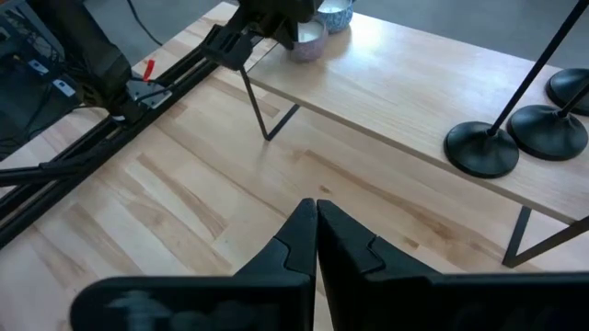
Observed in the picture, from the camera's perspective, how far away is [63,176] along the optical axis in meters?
0.515

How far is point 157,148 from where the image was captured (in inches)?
22.22

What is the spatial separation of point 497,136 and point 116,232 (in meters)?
0.541

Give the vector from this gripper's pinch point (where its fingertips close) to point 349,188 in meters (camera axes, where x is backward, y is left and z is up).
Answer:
(-0.363, -0.078, -0.017)

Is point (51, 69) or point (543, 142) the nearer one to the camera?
point (543, 142)

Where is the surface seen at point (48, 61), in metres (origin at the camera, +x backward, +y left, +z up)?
(-1.809, 1.492, 0.638)

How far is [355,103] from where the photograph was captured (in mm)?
368

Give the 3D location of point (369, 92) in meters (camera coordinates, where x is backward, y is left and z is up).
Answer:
(-0.374, -0.096, 0.091)

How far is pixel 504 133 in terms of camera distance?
0.307 metres

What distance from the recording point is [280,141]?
538 mm

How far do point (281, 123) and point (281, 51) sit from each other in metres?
0.150

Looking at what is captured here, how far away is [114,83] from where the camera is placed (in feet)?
1.603

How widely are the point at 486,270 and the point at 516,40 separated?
5.974 feet

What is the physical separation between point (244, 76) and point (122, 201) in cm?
30.4

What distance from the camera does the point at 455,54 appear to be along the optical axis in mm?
390

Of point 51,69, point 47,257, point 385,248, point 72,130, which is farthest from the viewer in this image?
point 51,69

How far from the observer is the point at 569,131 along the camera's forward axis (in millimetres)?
296

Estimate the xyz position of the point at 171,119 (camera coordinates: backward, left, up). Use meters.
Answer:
(-0.600, 0.243, 0.093)

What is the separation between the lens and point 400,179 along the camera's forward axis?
1.537 ft

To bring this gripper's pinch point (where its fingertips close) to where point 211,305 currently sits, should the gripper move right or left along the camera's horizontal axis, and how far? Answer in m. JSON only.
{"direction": "left", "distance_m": 0.020}

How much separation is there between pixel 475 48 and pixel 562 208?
0.231 meters

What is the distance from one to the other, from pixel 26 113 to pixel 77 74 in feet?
5.449

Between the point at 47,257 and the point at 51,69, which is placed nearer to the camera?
the point at 47,257

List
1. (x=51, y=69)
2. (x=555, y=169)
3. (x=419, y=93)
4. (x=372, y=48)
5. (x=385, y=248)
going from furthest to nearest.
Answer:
(x=51, y=69) > (x=372, y=48) > (x=419, y=93) > (x=555, y=169) > (x=385, y=248)

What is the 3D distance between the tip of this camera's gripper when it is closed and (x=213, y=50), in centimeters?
25.2

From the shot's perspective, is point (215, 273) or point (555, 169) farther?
point (215, 273)

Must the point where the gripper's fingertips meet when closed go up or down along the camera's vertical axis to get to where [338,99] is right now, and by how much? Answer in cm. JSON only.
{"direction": "up", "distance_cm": 10.1}
